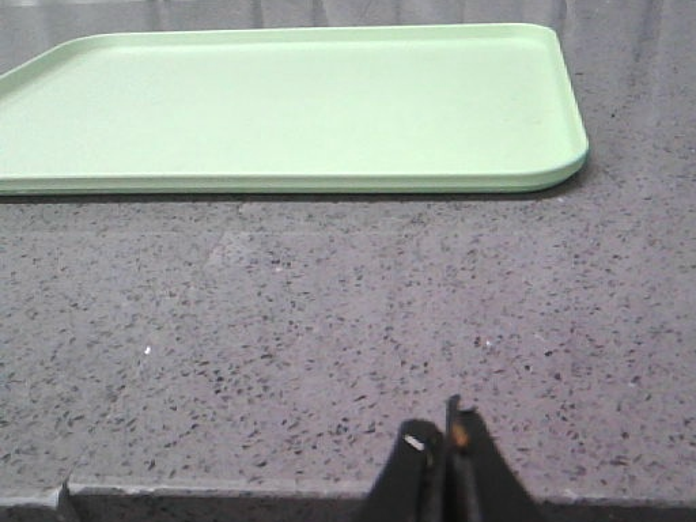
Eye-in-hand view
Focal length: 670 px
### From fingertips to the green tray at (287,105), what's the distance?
33.8 centimetres.

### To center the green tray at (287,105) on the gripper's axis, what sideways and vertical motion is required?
Left: 9.3 centimetres, up: 3.0 centimetres.

